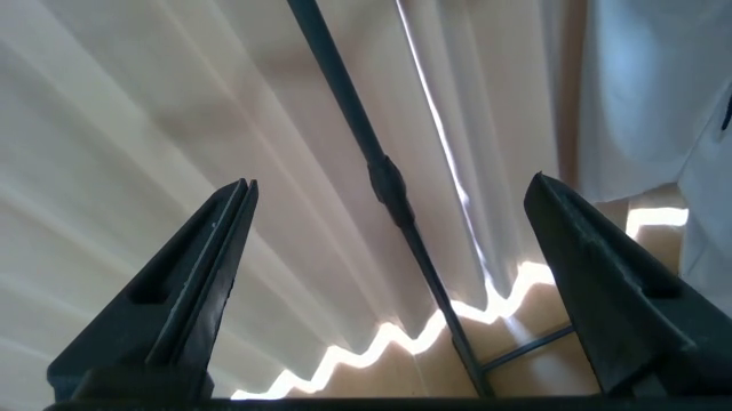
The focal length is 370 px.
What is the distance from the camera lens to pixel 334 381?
3.829ft

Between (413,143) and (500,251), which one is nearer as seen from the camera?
(413,143)

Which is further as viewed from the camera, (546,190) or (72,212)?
(72,212)

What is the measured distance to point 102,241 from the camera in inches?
25.50

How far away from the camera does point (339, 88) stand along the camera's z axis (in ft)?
1.058

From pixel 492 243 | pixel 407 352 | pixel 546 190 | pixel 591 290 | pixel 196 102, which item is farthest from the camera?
pixel 407 352

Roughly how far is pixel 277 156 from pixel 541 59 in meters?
0.481

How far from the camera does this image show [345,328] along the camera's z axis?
106.3 cm

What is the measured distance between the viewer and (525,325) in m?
1.050

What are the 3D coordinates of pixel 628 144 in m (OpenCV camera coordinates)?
(0.421, -0.097, 0.588)

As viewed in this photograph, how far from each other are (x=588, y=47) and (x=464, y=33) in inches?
7.45

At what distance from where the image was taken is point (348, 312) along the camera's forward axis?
40.50 inches

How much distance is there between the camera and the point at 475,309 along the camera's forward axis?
1.131 m

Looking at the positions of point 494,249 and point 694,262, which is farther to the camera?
point 494,249

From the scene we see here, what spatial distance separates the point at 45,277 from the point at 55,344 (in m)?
0.221

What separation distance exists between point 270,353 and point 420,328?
45.5cm

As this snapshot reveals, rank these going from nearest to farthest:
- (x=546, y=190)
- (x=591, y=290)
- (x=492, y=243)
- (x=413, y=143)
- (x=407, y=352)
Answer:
1. (x=591, y=290)
2. (x=546, y=190)
3. (x=413, y=143)
4. (x=492, y=243)
5. (x=407, y=352)

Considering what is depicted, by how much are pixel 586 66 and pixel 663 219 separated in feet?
2.433

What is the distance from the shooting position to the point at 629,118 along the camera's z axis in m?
0.564

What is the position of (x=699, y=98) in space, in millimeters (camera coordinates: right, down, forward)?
(415, -132, 457)

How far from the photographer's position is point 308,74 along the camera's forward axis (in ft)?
1.885

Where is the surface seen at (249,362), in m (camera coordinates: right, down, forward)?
(-0.325, 0.451, 1.059)

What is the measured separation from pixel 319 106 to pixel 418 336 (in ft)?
2.723
